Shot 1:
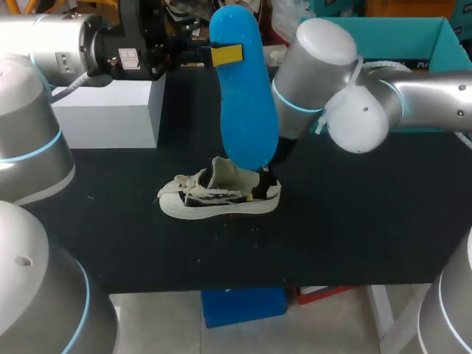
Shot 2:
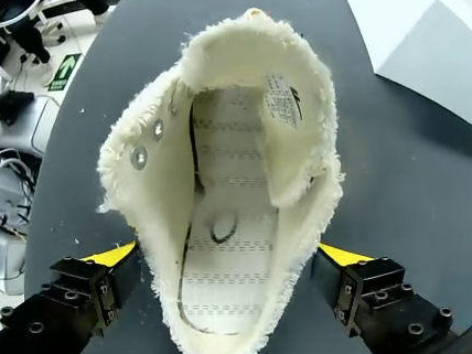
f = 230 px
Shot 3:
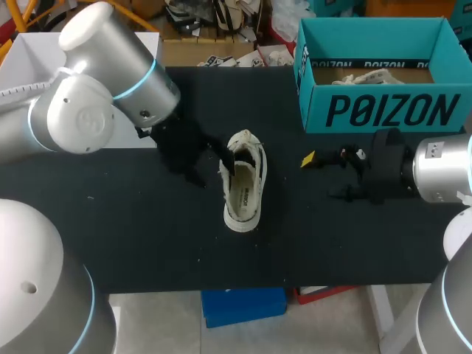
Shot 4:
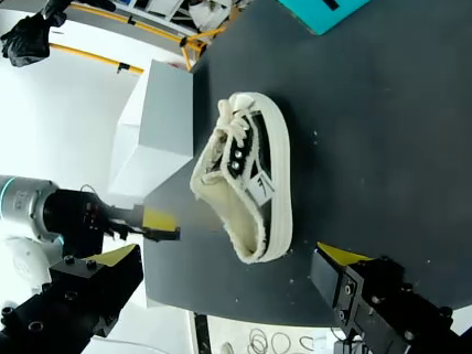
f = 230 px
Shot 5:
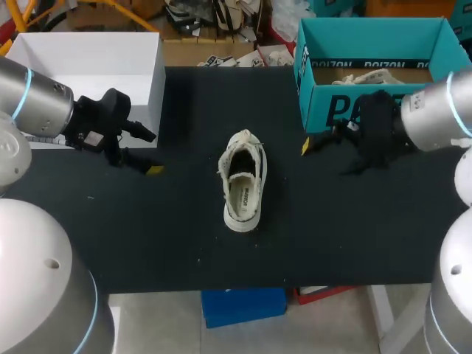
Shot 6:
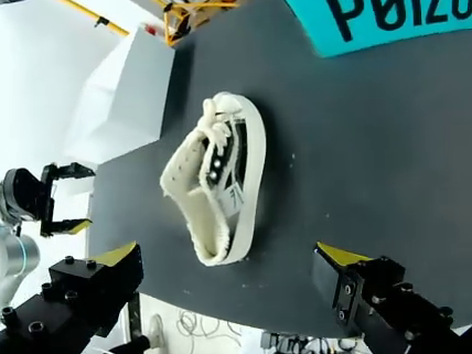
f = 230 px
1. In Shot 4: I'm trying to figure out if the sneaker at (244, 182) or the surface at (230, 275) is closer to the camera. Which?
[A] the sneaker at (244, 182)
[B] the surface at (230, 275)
A
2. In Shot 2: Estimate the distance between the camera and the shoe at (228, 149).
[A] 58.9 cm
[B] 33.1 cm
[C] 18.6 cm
C
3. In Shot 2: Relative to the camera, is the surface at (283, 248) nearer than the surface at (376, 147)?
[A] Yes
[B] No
A
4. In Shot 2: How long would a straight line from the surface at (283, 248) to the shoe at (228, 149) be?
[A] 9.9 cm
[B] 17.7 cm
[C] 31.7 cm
A
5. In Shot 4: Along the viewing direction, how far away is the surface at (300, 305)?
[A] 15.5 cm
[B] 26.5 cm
B
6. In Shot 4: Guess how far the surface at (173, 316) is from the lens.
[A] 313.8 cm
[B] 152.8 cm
B
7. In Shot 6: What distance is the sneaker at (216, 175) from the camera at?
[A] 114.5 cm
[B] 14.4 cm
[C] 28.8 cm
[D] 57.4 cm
C
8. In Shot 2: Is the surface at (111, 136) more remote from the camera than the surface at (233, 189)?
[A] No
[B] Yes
A
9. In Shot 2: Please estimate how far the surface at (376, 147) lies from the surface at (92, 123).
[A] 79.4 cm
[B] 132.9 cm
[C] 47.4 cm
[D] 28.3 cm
D
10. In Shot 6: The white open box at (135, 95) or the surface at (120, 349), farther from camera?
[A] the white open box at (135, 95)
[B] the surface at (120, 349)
B
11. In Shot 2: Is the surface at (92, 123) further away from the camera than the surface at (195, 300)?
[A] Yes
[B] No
A
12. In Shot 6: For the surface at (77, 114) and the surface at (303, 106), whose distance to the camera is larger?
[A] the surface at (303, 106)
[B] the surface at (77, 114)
B
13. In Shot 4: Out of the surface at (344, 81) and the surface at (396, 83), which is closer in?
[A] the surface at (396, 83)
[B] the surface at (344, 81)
A
